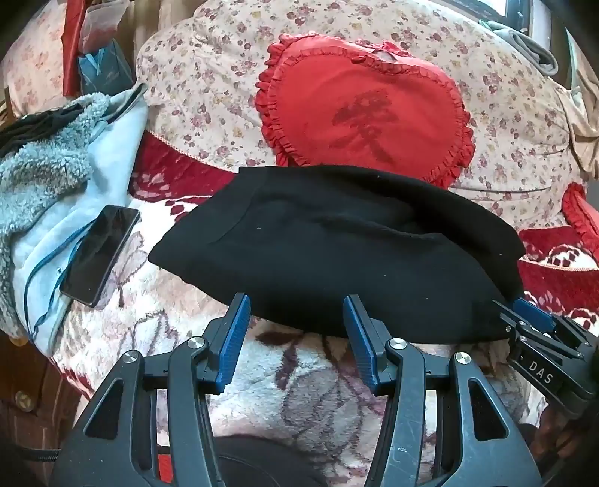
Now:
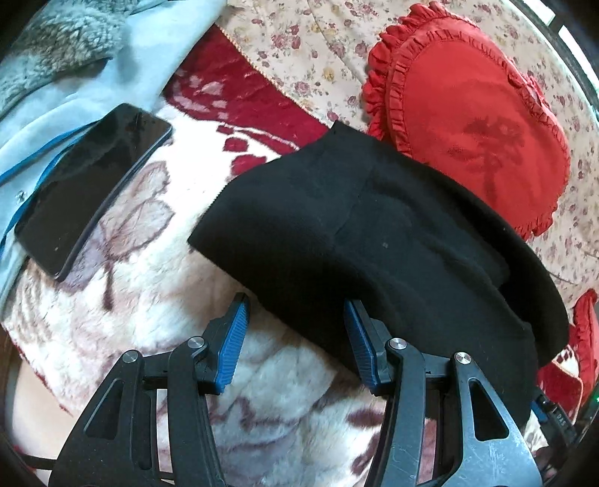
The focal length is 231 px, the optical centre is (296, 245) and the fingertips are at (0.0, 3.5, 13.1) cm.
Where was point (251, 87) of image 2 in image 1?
[182, 168]
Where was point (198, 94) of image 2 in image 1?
[150, 186]
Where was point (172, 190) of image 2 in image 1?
[146, 244]
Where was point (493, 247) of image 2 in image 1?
[396, 198]
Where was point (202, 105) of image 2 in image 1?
[154, 192]
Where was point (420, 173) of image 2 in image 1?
[310, 174]
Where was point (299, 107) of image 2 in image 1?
[217, 168]
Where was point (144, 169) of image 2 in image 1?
[129, 239]
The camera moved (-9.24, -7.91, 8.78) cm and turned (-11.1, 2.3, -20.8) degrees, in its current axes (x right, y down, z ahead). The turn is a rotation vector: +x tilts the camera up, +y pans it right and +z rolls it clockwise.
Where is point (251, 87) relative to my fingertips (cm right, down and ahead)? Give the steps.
Same point in image 1: (182, 168)
Lens distortion: too large to triangulate
Depth ≈ 23.7 cm
Right of the camera ≈ -5.7 cm
Down from the camera ≈ -19.9 cm
From the fingertips = (right, down, depth) - fingertips = (-5.7, -19.9, 23.7) - (0.0, 3.5, 13.1) = (-5.7, -23.4, 10.6) cm
Is that point where the fingertips would close? no
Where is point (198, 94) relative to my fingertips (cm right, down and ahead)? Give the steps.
Same point in image 1: (150, 186)
Lens distortion: too large to triangulate
Depth ≈ 20.8 cm
Right of the camera ≈ -11.4 cm
Down from the camera ≈ -17.4 cm
From the fingertips = (right, down, depth) - fingertips = (-11.4, -17.4, 20.8) - (0.0, 3.5, 13.1) = (-11.4, -20.9, 7.7) cm
Is that point where the fingertips would close? no
